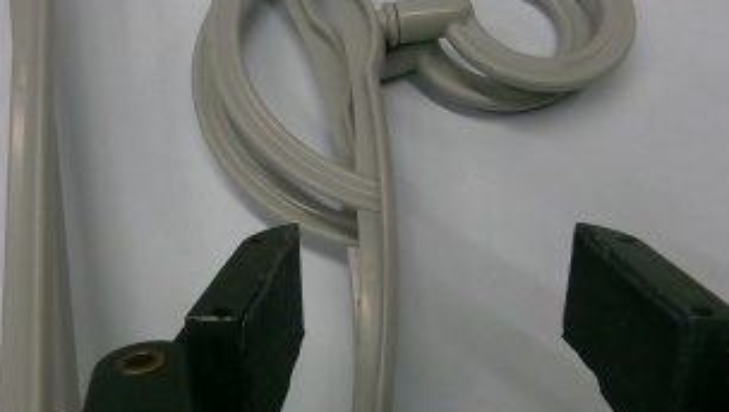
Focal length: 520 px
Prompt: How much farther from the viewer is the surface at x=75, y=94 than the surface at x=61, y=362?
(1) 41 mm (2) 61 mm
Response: (2) 61 mm

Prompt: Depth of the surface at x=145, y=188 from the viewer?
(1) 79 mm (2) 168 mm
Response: (2) 168 mm

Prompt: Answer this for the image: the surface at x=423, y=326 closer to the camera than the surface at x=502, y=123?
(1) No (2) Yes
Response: (2) Yes

